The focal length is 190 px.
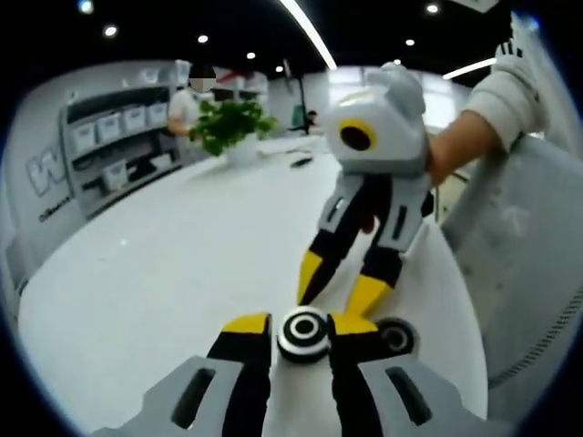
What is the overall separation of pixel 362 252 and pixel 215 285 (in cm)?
17.0

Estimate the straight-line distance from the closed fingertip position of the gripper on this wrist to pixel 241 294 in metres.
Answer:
0.085

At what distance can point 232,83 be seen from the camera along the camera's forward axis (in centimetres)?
267.1

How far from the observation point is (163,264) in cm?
22.6

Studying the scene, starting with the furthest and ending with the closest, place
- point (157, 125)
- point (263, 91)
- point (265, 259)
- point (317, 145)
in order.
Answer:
1. point (263, 91)
2. point (157, 125)
3. point (317, 145)
4. point (265, 259)

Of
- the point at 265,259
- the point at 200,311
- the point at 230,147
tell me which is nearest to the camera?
the point at 200,311

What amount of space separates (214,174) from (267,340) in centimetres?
72.8

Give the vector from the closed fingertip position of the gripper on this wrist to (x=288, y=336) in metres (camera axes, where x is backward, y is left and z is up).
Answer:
(-0.001, 0.009, -0.018)

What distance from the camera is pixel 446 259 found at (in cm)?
17.8

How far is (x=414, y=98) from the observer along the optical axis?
9.2 centimetres

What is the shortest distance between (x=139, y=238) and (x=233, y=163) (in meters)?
0.523

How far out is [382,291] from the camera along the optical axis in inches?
4.34

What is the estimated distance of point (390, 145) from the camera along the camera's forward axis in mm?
111

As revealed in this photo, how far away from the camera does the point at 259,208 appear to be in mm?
355

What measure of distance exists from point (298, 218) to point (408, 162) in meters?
0.208

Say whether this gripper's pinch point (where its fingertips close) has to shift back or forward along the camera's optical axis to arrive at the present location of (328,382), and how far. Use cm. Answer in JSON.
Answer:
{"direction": "back", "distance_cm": 1.8}

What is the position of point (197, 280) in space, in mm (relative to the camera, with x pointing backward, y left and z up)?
(-197, 114, -66)

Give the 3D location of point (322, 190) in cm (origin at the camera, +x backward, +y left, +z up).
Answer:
(-39.8, -5.7, 6.9)

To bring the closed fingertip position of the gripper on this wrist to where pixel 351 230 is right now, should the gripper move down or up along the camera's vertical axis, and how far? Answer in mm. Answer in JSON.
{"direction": "up", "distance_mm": 53}

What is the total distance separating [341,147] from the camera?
0.449 feet

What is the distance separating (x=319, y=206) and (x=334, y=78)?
202.30 inches

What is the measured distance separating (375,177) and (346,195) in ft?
0.101

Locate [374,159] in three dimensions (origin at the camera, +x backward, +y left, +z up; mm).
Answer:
(-128, -58, 47)

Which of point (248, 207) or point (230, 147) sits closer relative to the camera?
point (248, 207)

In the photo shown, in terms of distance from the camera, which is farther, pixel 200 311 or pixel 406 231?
pixel 200 311

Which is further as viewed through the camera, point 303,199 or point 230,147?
point 230,147

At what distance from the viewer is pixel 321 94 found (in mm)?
4117
